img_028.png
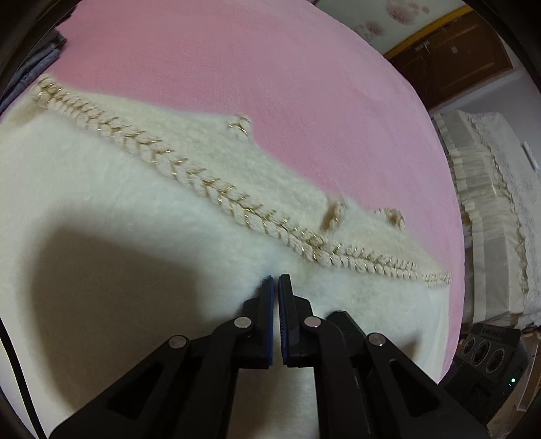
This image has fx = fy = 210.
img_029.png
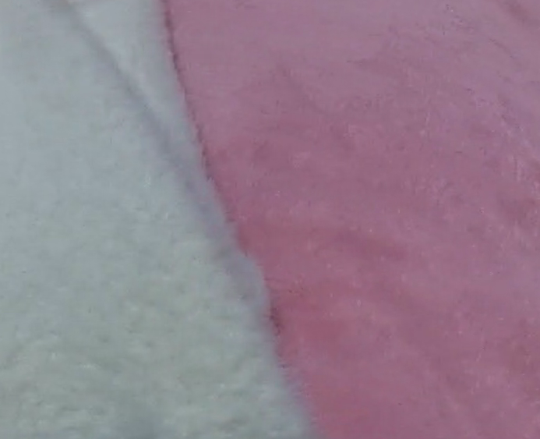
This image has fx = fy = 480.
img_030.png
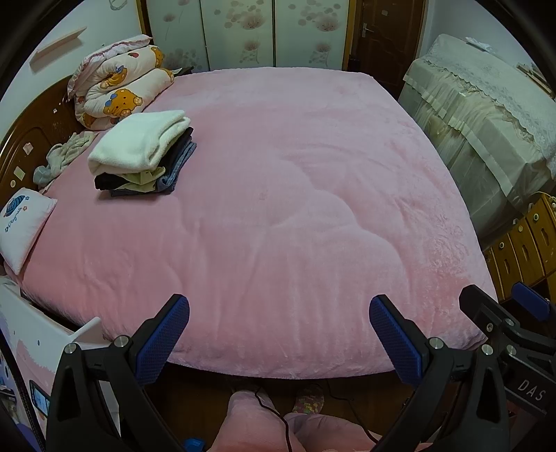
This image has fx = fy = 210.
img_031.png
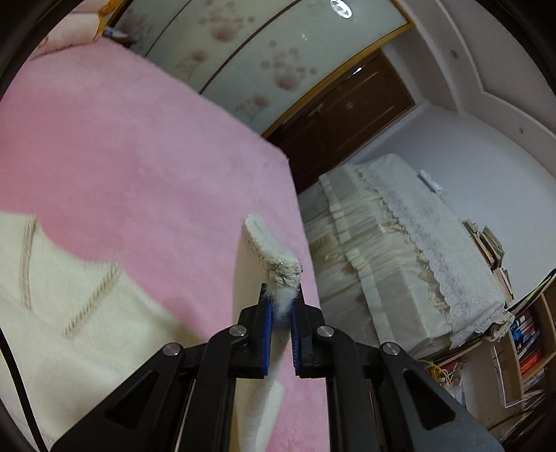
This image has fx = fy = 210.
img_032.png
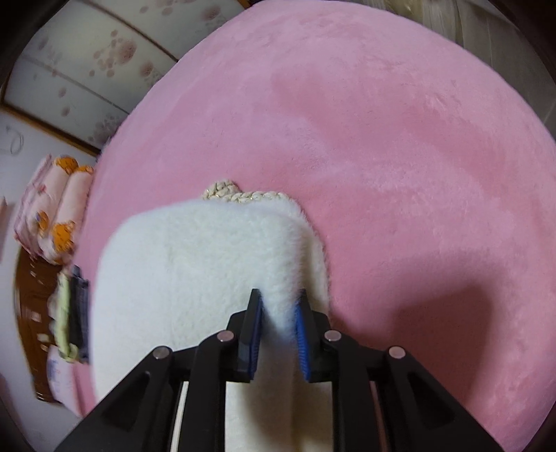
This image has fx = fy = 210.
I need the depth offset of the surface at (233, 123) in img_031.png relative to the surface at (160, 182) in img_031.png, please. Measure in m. 0.569m.
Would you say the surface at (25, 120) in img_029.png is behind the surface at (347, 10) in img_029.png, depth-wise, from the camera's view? No.
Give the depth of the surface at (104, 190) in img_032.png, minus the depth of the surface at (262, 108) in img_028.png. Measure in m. 0.514m.
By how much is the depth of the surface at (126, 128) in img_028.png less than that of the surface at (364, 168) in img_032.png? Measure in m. 0.042m.
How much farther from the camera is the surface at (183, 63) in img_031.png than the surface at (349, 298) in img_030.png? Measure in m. 0.845m.
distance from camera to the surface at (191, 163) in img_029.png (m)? 0.151m.
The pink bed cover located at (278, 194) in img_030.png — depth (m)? 0.531m.
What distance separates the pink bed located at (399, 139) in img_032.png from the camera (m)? 0.122m.
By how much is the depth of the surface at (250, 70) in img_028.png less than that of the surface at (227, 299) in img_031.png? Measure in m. 0.208m.
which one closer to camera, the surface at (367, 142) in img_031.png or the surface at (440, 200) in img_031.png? The surface at (440, 200) in img_031.png.
